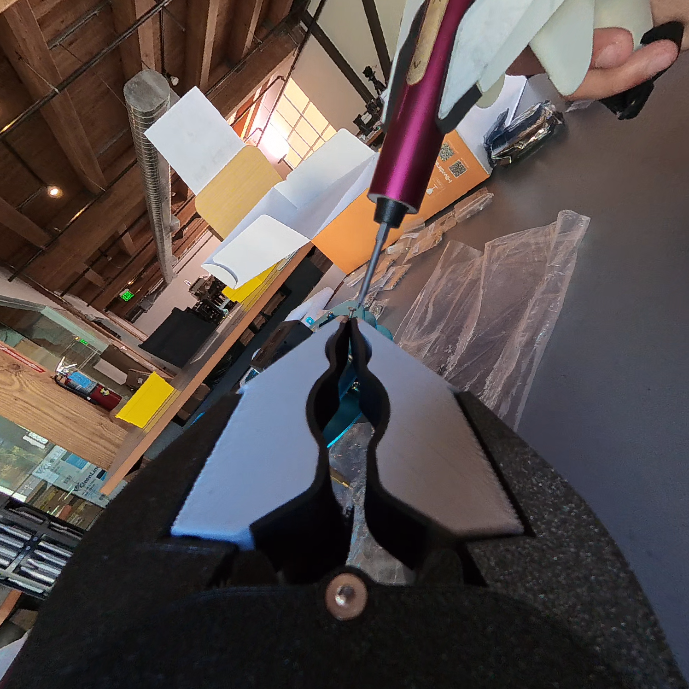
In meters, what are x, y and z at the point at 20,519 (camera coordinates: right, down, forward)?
(-0.271, 0.147, 0.312)

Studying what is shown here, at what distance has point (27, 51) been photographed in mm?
3181

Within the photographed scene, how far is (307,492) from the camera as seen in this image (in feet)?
0.227

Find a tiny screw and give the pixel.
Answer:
(351,308)

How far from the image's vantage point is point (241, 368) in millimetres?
1380

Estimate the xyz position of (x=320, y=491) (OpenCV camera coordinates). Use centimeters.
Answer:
(-0.5, 2.8, 7.0)

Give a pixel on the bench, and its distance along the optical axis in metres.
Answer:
[675,345], 0.154 metres

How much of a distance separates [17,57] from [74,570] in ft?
16.187

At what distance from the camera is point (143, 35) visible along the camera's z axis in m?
4.234

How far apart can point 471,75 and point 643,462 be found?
0.146 m

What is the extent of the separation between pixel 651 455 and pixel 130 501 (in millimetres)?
167

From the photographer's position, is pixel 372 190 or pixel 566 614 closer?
pixel 566 614

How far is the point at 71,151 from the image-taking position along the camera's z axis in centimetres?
489.2

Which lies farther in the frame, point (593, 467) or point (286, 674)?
point (593, 467)

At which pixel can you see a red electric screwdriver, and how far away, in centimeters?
(417, 106), 12.2 centimeters

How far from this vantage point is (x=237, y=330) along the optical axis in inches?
51.51

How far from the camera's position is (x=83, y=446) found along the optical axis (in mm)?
2282

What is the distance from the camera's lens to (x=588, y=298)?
0.206m

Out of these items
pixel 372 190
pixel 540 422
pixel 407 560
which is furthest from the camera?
pixel 540 422

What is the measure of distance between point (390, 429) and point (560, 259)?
0.695ft
